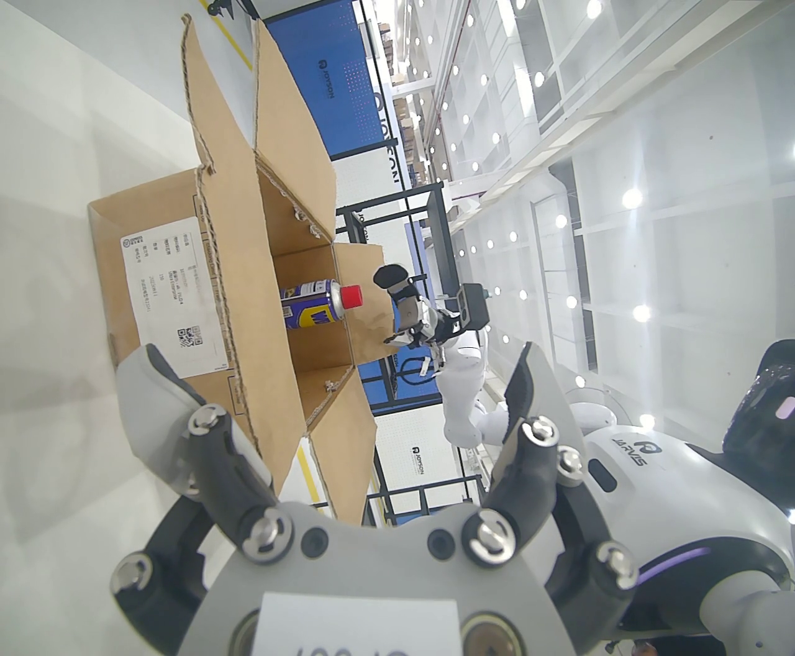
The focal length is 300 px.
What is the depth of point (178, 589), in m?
0.065
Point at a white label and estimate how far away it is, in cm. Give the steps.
Position in the image: (171, 286)
Endpoints: (157, 227), (190, 376)
Span in the image = √((190 − 157)² + (376 − 227)²) = 153 px
Real span ≈ 12.7 cm
Distance = focal length × real span ÷ span in the image = 300 × 12.7 ÷ 153 = 24.9 cm
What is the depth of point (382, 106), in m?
2.902
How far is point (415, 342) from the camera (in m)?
0.509
